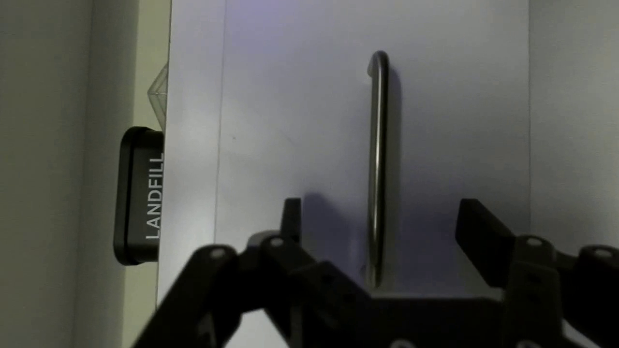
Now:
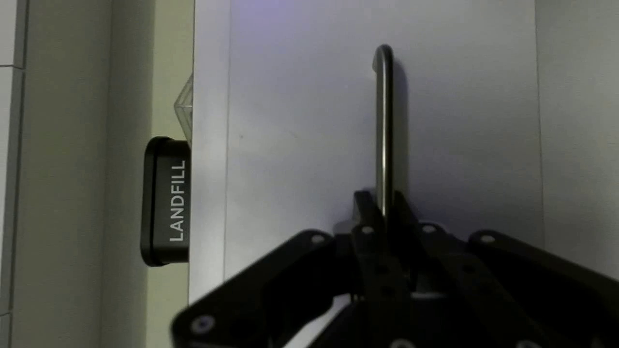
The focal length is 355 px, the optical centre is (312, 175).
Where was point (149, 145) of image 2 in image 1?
[125, 136]
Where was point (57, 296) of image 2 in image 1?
[27, 292]
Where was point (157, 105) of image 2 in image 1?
[139, 93]
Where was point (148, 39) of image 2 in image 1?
[131, 24]
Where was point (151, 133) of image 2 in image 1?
[132, 123]
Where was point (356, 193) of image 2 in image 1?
moved
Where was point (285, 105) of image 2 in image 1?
[270, 94]
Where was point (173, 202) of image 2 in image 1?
[150, 197]
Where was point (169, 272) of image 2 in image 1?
[148, 268]
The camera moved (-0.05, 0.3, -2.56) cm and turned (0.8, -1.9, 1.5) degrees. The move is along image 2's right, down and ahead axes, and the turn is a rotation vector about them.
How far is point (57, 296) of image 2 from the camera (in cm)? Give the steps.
Same point in image 1: (27, 292)
Lens distortion: small
Without the rotation = (27, 292) rotated by (-0.8, 1.9, -1.5) degrees = (48, 302)
Disparity in x = 48 - 57 = -9 px, too small to triangulate
Depth ~ 72.5 cm
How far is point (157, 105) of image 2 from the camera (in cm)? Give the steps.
Same point in image 1: (139, 93)
Lens distortion: small
Without the rotation = (139, 93) rotated by (-0.8, 1.9, -1.5) degrees = (152, 104)
Disparity in x = 152 - 157 = -5 px, too small to triangulate
Depth ~ 90.8 cm
